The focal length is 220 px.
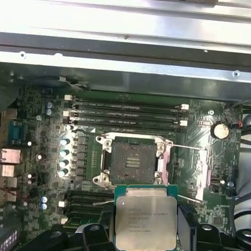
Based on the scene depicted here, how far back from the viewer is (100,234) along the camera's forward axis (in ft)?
0.34

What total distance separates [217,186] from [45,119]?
24.9 centimetres

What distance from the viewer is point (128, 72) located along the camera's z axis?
14.2 centimetres

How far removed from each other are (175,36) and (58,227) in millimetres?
312

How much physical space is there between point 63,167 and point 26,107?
0.312ft

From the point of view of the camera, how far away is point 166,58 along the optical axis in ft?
0.46

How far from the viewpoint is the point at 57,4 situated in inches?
12.29

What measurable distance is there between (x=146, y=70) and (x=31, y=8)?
10.30 inches

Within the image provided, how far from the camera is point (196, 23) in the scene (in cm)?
31.1

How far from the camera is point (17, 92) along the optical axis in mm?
247

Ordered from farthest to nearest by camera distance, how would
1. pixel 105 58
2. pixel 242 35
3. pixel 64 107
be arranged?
pixel 242 35 → pixel 64 107 → pixel 105 58

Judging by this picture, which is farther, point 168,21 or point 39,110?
point 168,21

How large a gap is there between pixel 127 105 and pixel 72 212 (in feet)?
0.53

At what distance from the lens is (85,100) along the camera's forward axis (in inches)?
11.37

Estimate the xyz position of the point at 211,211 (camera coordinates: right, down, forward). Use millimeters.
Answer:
(118, 119, 287)

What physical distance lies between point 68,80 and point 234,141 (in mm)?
228

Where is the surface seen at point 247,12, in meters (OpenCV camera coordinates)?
(0.177, -0.165, 0.308)

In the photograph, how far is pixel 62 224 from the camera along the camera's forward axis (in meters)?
0.28

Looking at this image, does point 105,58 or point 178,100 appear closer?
point 105,58

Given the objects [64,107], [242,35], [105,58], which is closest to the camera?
[105,58]

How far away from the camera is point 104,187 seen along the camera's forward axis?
28.8cm

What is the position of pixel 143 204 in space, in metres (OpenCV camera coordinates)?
(0.013, 0.056, 0.150)
